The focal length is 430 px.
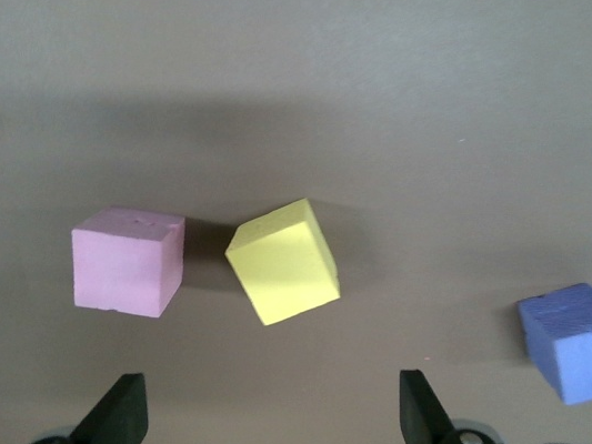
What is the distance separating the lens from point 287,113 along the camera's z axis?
31.5cm

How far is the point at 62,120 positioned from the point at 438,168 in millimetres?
285

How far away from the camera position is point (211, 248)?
0.353m

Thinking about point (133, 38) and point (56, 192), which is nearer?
point (133, 38)

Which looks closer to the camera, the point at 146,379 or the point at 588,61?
the point at 588,61

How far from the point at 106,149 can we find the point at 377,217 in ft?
0.706

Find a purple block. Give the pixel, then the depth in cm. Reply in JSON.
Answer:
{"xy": [585, 342], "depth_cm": 29.8}

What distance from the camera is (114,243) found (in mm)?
292

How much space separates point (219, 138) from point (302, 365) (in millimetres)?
210

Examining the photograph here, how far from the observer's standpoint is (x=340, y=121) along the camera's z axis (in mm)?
315

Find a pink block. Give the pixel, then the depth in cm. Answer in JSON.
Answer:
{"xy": [127, 262], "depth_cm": 29.5}

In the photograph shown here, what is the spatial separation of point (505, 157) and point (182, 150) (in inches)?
9.57

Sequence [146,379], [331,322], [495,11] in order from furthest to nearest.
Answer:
1. [146,379]
2. [331,322]
3. [495,11]

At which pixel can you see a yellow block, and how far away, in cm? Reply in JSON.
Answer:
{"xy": [283, 262], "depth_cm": 29.2}

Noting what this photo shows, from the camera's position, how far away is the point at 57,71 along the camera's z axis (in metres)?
0.312

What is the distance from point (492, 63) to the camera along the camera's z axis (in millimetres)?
297

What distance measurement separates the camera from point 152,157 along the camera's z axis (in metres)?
0.330

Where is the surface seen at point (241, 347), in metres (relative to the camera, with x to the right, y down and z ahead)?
(-0.048, 0.111, 0.380)

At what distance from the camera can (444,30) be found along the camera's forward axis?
29.2 cm

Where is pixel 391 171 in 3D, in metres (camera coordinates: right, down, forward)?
(0.072, -0.038, 0.325)
